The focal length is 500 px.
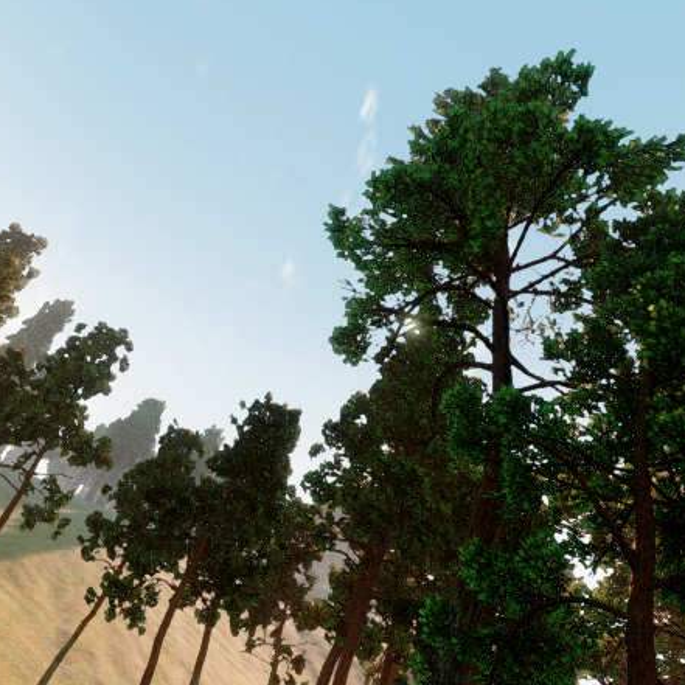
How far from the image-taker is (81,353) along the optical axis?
4251 cm

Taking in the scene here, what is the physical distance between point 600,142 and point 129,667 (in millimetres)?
60613

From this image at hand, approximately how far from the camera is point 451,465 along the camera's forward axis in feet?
107

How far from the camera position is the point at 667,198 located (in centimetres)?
2661

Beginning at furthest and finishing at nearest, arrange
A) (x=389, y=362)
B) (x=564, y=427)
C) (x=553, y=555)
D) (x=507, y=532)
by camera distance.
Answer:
(x=389, y=362)
(x=507, y=532)
(x=564, y=427)
(x=553, y=555)

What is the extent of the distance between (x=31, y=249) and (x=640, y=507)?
66187 mm

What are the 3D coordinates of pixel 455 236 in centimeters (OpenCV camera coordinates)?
(596, -571, 2780)

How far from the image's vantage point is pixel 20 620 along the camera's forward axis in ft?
157

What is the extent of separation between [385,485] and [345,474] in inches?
217

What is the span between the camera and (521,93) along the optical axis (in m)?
29.7

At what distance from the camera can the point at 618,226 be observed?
79.7 ft

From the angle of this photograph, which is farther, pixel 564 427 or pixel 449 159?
pixel 449 159

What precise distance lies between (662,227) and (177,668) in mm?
64364

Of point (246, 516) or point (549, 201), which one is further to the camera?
point (246, 516)

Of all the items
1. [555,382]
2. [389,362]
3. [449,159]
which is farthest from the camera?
[389,362]

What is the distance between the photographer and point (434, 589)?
34.5 meters

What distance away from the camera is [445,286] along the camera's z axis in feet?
95.4

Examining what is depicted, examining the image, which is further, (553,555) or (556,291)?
(556,291)

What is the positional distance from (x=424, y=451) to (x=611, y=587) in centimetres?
1824

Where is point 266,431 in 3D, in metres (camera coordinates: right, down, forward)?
(-5.25, 5.96, 33.09)

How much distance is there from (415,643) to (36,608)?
47.0 metres

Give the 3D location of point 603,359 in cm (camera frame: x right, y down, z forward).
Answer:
(970, 64, 2016)

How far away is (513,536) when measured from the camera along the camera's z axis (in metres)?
28.8
